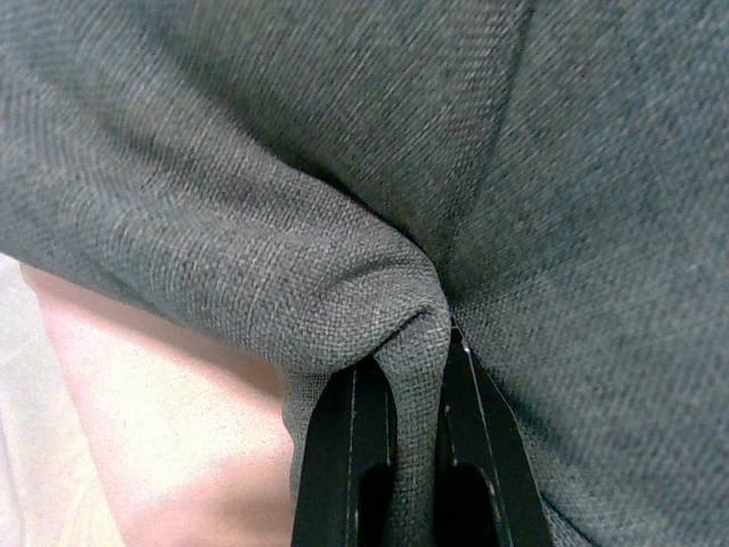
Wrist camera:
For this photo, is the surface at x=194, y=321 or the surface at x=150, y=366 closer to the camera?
the surface at x=194, y=321
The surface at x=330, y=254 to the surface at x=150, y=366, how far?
approximately 8.8 centimetres
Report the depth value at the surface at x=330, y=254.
approximately 7.0 centimetres
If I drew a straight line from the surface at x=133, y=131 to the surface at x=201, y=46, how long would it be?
approximately 1.7 centimetres
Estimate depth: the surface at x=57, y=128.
approximately 7.3 centimetres
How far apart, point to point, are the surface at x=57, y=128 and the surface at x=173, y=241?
approximately 2.7 centimetres
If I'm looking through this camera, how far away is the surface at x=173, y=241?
approximately 6.9 centimetres
